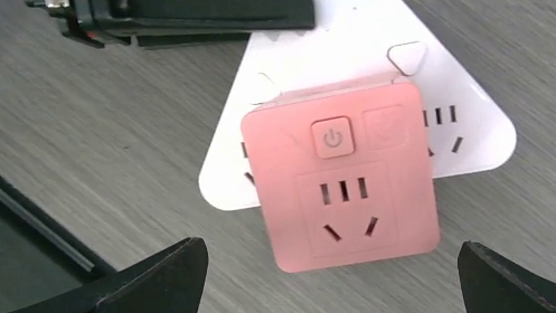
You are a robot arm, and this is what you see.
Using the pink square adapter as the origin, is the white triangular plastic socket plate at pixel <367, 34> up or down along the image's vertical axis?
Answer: up
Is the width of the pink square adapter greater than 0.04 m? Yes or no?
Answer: Yes.
